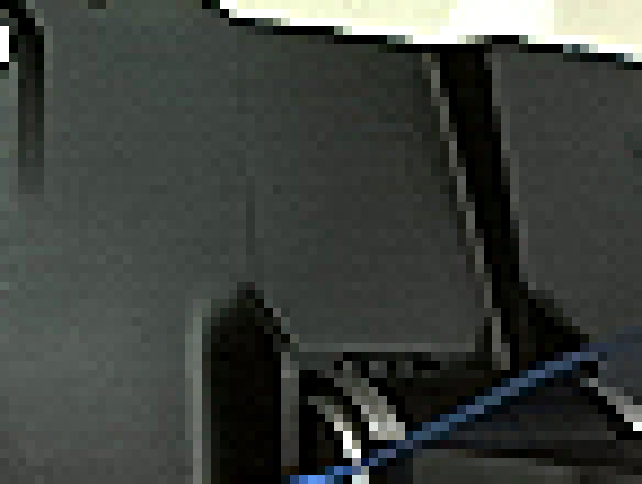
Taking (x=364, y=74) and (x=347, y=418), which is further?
(x=364, y=74)

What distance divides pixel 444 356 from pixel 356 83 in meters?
0.196

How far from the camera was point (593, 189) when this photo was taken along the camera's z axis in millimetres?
608

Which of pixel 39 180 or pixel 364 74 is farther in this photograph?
pixel 364 74

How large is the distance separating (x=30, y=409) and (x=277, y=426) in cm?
12.5

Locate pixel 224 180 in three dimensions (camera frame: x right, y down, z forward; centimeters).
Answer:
(-5.6, -3.6, 46.1)

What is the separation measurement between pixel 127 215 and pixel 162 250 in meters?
0.028

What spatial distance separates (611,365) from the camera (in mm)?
578

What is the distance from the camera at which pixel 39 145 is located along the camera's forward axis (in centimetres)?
41.9

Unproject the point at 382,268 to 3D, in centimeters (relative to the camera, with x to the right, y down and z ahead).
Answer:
(3.8, 1.7, 54.0)

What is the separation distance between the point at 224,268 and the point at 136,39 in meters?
0.145

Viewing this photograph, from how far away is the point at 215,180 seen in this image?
1.504ft

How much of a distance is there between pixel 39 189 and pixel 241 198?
0.381 ft

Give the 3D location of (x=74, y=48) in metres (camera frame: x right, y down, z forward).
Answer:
(-0.140, -0.112, 0.438)

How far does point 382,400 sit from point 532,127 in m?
0.281

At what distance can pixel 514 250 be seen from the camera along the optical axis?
0.564m

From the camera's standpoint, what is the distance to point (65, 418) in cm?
39.5

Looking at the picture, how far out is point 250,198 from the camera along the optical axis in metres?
0.504

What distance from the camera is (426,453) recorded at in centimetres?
35.6

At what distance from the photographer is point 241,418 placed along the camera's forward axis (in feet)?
1.416

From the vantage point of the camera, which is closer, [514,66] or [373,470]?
[373,470]
